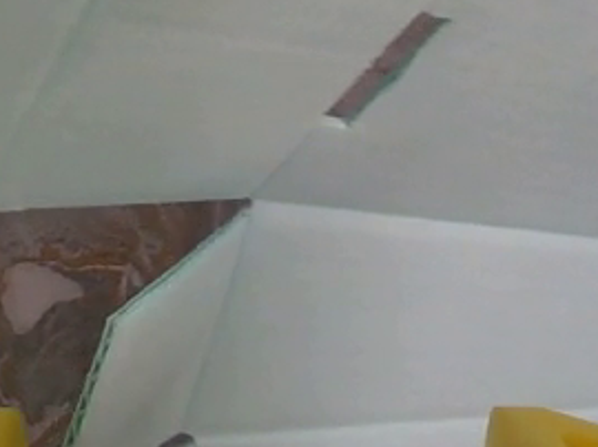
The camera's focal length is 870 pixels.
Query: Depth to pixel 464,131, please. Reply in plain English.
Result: 0.121 m from the camera.
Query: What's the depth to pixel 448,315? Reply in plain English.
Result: About 0.156 m from the camera.
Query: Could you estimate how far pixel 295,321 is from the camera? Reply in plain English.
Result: Depth: 0.136 m.
